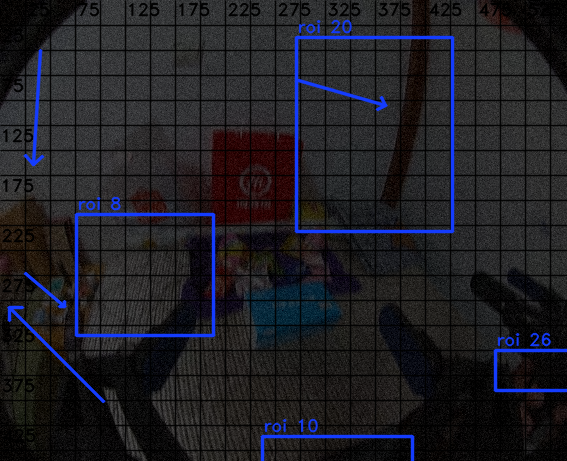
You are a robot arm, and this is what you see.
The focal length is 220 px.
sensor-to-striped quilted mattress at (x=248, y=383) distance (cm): 28.1
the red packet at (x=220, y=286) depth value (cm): 40.5
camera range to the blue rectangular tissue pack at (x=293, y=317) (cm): 33.9
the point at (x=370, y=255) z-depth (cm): 56.0
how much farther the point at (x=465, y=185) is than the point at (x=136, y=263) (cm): 7.8
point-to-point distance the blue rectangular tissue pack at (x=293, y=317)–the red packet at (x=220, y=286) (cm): 15.9
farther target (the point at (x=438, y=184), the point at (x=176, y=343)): point at (x=438, y=184)
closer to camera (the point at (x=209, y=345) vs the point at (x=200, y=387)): point at (x=200, y=387)
